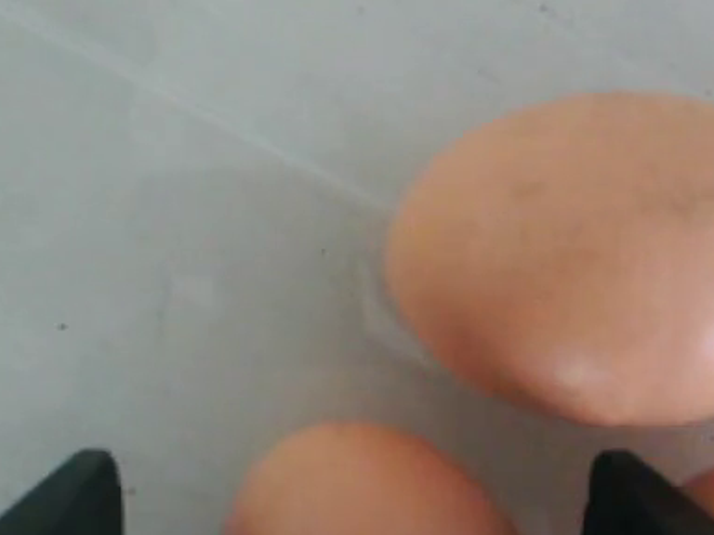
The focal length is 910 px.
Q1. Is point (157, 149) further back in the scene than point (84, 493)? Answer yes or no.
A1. Yes.

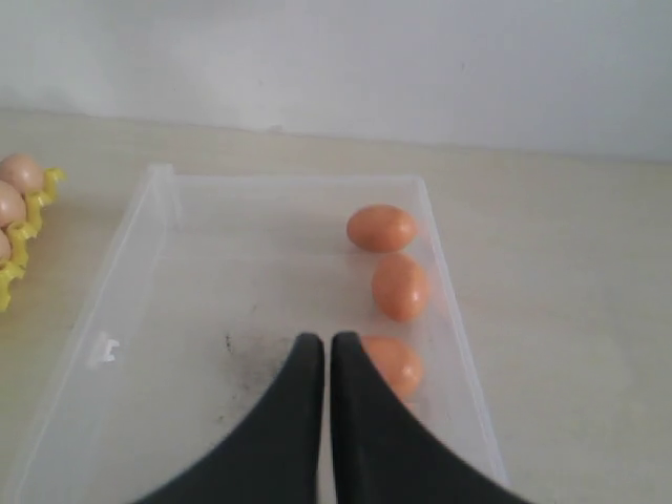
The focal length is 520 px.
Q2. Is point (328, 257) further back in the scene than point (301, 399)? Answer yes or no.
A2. Yes.

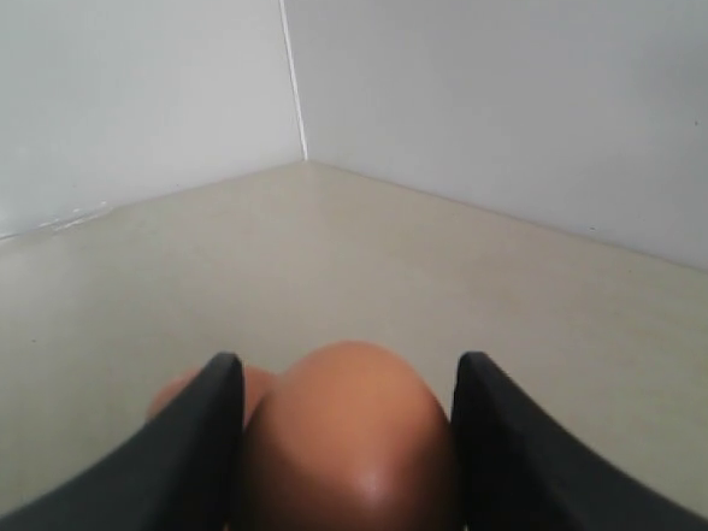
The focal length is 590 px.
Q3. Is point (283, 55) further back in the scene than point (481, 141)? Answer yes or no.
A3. Yes.

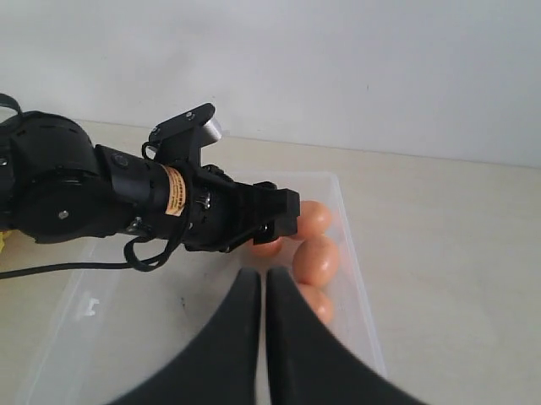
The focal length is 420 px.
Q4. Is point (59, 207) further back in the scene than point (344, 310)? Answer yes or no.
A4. No.

